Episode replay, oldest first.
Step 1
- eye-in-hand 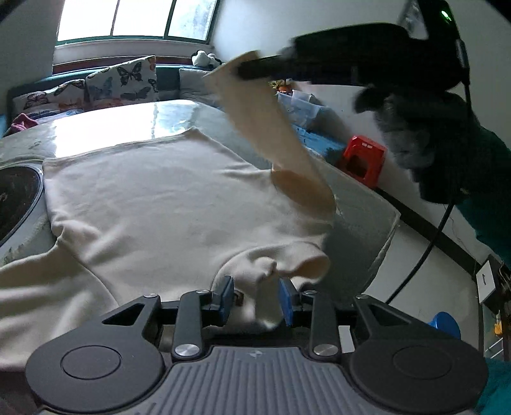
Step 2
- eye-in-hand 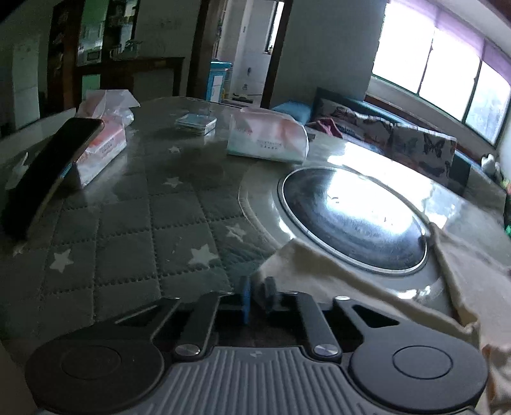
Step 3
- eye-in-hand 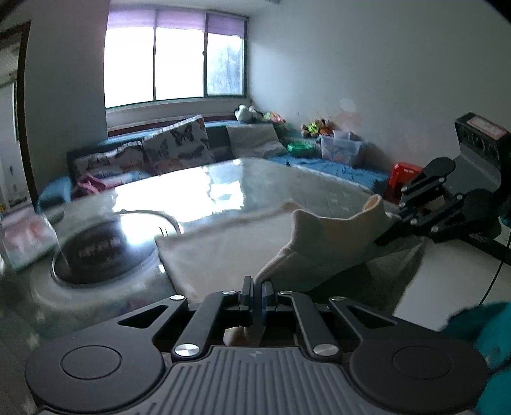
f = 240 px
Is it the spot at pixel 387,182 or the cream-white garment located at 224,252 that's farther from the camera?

The spot at pixel 387,182.

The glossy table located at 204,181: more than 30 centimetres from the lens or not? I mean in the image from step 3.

Yes.

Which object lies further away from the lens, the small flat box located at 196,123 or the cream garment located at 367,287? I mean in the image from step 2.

The small flat box.

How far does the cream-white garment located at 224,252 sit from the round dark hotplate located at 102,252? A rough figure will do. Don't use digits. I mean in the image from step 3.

Twenty-two centimetres.

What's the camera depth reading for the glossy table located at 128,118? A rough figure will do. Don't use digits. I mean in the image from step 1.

Forty-five centimetres.

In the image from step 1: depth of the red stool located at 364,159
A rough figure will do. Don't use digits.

One hundred sixty centimetres.

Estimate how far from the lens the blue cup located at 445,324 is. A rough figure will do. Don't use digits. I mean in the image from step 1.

Seventy-two centimetres.

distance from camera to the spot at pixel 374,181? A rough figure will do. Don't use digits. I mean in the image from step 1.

One hundred sixty-seven centimetres.

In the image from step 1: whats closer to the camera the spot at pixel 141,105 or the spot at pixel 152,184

The spot at pixel 152,184.

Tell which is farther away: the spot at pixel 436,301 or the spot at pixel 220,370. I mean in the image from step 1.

The spot at pixel 436,301.

